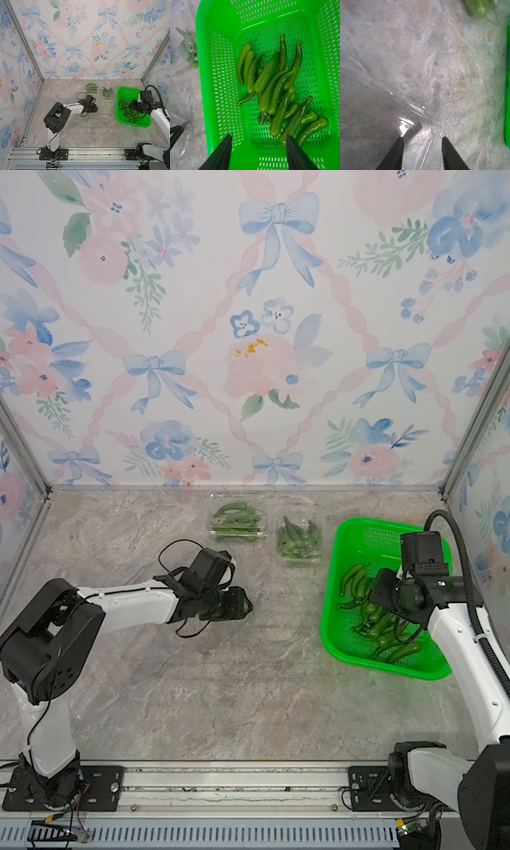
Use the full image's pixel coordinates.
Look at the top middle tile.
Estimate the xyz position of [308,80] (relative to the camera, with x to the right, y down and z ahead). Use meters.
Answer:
(0.125, -0.010, 0.212)

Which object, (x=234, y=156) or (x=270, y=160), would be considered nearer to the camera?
(x=234, y=156)

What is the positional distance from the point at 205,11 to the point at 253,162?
30.9 centimetres

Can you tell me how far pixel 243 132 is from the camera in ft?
0.799

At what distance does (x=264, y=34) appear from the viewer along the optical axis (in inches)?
9.62

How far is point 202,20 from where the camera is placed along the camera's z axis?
7.68 inches

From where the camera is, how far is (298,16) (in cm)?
21.9

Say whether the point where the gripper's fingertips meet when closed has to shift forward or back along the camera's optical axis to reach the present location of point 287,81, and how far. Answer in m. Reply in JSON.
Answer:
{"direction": "forward", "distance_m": 0.104}

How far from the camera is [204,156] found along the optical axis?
11.84 inches

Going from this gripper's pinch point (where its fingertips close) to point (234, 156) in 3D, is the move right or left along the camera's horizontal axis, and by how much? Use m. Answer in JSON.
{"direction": "left", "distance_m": 0.022}

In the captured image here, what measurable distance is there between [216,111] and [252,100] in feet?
0.288

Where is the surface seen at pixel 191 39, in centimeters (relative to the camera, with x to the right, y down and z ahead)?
(-16.5, -11.1, 26.2)

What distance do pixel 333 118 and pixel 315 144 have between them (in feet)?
0.223

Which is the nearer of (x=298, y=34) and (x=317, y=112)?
(x=317, y=112)

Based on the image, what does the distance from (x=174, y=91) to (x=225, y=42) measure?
25.7 cm

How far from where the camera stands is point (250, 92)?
20.1 centimetres

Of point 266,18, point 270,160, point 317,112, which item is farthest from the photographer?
point 266,18

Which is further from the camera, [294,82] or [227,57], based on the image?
[227,57]

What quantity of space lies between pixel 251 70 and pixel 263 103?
7.5cm

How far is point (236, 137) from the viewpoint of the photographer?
0.222 meters

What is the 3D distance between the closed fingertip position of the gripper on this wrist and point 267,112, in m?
0.111

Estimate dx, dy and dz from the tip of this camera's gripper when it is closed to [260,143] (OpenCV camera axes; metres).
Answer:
(0.008, 0.087, 0.144)

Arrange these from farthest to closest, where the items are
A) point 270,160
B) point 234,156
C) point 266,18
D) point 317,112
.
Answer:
point 266,18 → point 270,160 → point 317,112 → point 234,156

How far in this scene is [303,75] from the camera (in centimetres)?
21.2

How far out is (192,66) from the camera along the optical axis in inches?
12.10

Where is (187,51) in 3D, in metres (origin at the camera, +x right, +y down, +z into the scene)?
(-0.189, -0.089, 0.282)

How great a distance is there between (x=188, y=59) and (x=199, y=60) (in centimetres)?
13.1
